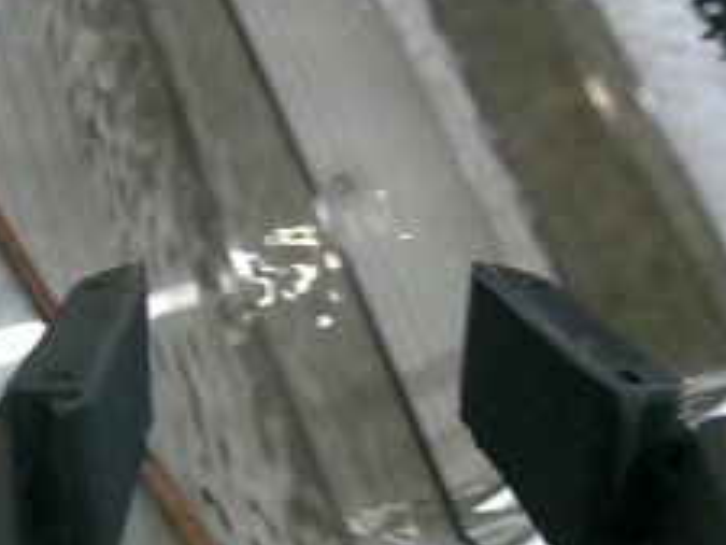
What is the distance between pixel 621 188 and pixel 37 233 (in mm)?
220

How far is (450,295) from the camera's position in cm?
31.1

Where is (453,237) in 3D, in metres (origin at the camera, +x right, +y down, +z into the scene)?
(0.039, -0.016, 0.324)

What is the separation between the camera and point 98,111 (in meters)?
0.220

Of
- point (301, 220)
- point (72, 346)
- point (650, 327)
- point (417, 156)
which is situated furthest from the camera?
point (417, 156)

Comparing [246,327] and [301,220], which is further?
[301,220]

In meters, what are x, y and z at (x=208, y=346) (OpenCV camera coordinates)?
(-0.044, 0.021, 0.192)

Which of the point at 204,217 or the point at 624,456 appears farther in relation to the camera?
the point at 204,217

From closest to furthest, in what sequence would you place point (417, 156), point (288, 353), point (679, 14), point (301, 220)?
1. point (301, 220)
2. point (288, 353)
3. point (417, 156)
4. point (679, 14)

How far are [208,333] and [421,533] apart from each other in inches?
3.07

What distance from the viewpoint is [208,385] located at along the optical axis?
19.6cm

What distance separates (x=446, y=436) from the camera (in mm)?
283

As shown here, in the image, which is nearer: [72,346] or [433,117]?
[72,346]

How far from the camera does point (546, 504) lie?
9.1cm

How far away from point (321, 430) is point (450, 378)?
3.64 inches

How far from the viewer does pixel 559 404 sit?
0.087m

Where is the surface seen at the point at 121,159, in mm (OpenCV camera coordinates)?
(-77, -36, 214)

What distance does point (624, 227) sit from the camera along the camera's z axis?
11.62 inches

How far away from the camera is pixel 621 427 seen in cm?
7.8

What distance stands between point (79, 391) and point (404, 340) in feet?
0.737

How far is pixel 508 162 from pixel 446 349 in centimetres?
9.2

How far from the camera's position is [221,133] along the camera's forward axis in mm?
219

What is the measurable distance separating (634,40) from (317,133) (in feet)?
0.843
